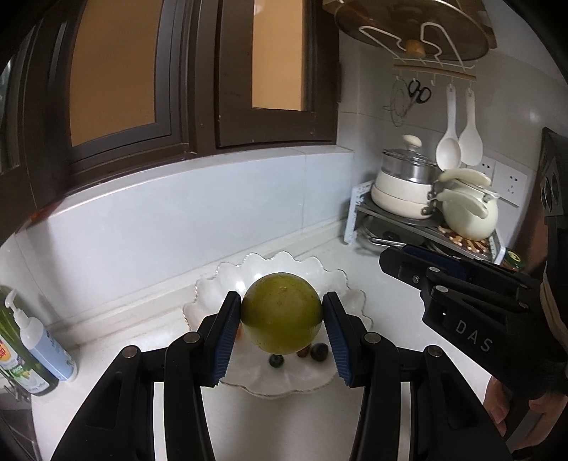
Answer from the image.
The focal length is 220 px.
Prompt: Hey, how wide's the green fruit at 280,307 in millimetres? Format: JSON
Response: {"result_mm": 43}

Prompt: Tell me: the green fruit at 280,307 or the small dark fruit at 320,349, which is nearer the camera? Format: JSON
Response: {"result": "green fruit"}

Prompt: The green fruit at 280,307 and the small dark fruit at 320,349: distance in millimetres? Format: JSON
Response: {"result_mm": 234}

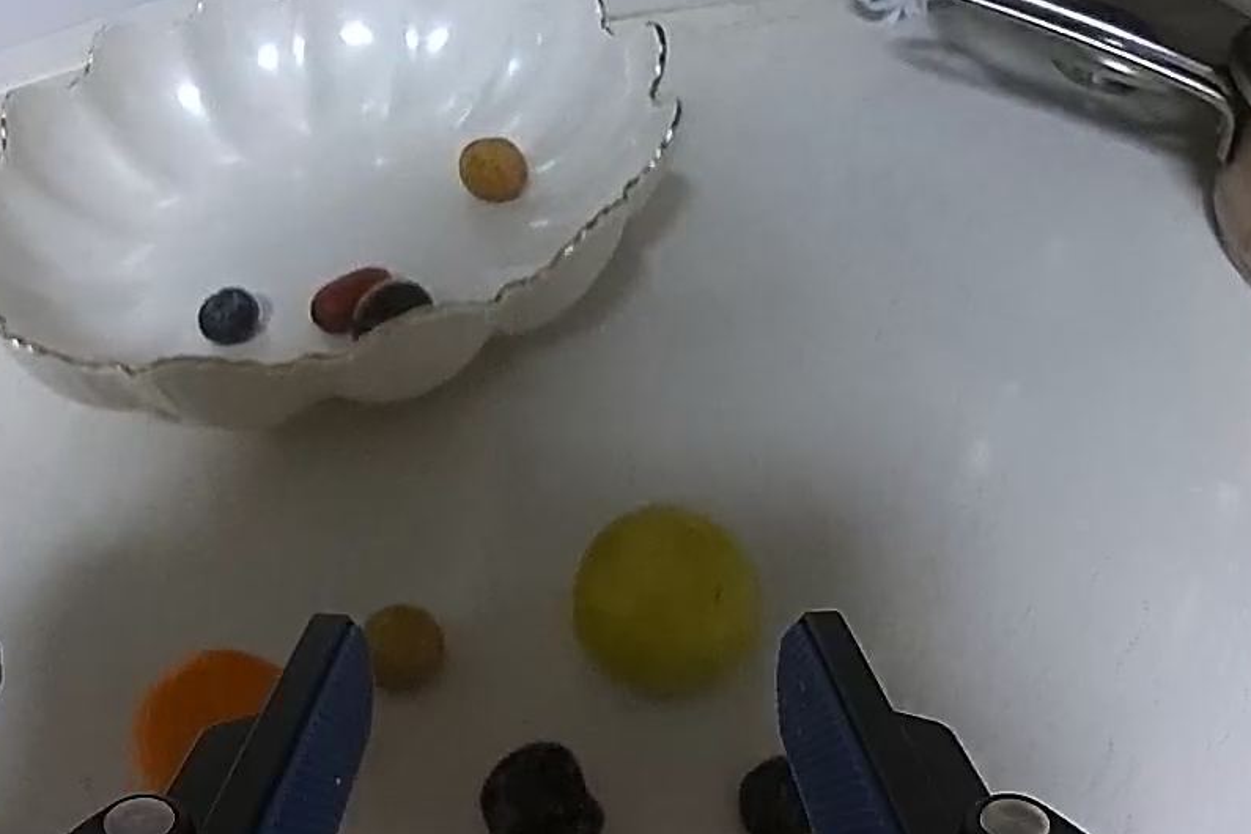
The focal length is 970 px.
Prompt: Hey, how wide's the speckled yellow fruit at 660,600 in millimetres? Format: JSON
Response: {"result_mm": 47}

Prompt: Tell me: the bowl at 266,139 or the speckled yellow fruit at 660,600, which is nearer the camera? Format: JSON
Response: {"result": "speckled yellow fruit"}

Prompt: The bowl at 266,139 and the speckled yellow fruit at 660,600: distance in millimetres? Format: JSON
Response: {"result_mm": 310}

